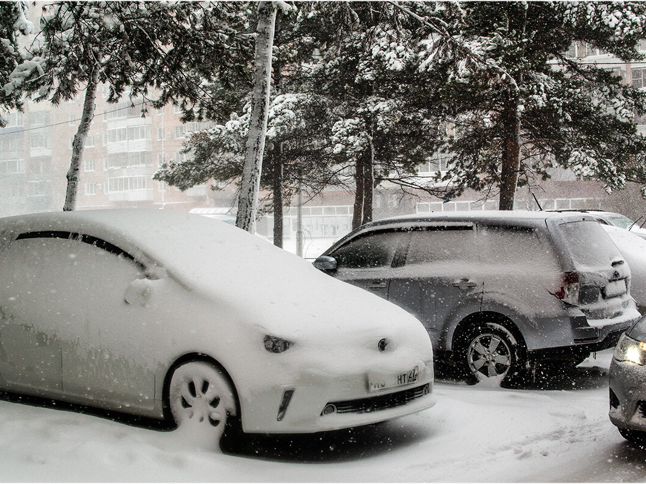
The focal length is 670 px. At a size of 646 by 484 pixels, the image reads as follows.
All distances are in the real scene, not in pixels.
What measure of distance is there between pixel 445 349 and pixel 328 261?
1544 millimetres

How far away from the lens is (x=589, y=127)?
2024cm

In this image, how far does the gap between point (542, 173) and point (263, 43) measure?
16070 mm

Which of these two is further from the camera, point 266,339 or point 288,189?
point 288,189

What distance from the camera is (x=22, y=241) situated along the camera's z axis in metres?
5.60

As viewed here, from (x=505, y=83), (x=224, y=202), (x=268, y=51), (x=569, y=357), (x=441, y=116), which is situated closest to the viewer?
(x=569, y=357)

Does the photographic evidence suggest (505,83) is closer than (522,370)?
No

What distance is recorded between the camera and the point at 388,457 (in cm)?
458

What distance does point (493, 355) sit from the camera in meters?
6.66

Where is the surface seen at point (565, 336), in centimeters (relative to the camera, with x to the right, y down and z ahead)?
(225, 87, 631)

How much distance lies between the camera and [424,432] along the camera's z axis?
203 inches

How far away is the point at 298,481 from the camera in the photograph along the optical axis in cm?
410

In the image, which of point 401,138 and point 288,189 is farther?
point 288,189

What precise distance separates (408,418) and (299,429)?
1519mm

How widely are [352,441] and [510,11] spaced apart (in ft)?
53.5

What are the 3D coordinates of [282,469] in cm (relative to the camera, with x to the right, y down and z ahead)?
(-26, 144, 428)

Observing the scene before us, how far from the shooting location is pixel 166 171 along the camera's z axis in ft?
83.5

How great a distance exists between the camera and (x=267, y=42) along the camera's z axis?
10386mm

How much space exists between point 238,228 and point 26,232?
5.79ft

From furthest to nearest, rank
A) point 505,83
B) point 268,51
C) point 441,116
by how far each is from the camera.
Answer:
point 441,116
point 505,83
point 268,51

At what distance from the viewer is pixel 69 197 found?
13.7 m

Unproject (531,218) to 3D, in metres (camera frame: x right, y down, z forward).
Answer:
(2.09, -0.23, 6.80)

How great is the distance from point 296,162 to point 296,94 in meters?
3.31
